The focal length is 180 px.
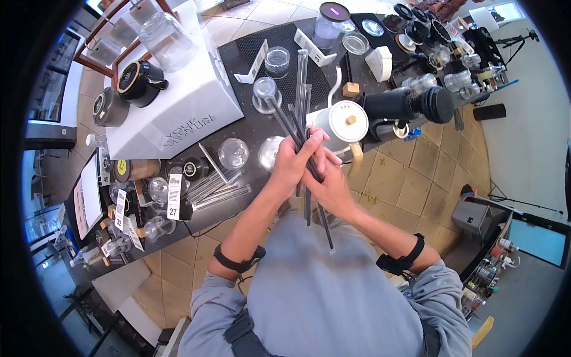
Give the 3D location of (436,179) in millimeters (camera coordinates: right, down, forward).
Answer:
(1611, -18, 1751)

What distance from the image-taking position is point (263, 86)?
44.4cm

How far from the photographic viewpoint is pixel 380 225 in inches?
12.55

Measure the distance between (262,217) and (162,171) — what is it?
48.8 centimetres

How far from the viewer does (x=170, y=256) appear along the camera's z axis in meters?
1.339

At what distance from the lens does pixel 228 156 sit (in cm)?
55.0

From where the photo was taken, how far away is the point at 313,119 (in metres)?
0.531

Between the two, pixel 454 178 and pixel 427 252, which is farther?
pixel 454 178

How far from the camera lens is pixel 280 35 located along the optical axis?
1.763 ft

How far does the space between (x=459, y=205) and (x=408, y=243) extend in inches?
96.03

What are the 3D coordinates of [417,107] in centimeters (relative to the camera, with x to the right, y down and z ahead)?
(30.3, -18.9, 37.7)

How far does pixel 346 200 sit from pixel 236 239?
0.709ft

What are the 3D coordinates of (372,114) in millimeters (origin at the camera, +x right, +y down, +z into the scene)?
(239, -222, 556)

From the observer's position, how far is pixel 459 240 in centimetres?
192.1

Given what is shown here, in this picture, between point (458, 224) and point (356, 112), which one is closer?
point (356, 112)

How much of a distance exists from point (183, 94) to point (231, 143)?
0.310m

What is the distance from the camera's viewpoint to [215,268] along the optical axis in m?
0.311

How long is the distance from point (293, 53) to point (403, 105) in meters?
0.434

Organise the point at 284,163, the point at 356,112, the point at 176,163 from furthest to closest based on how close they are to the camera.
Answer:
the point at 176,163 > the point at 356,112 > the point at 284,163

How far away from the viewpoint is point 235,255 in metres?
0.321

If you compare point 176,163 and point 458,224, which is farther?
point 458,224

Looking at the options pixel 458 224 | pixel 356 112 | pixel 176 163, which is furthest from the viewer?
pixel 458 224

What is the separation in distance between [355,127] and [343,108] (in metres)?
0.056
